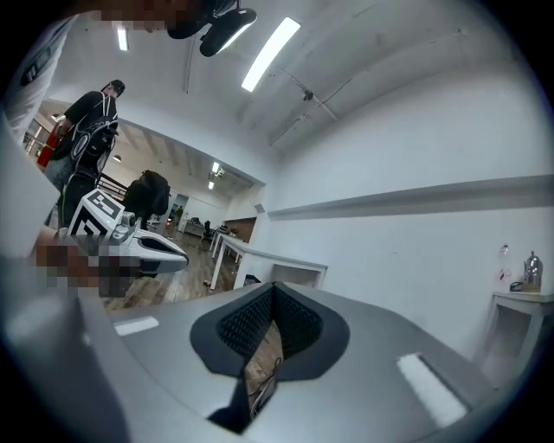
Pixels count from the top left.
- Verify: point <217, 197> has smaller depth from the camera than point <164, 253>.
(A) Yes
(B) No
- B
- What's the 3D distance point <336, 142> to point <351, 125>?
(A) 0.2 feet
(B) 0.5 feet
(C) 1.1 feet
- C
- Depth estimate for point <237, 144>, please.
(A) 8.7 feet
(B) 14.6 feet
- A
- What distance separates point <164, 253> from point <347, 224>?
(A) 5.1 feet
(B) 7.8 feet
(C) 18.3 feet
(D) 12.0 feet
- A
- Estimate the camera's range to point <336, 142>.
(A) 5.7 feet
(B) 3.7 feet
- A
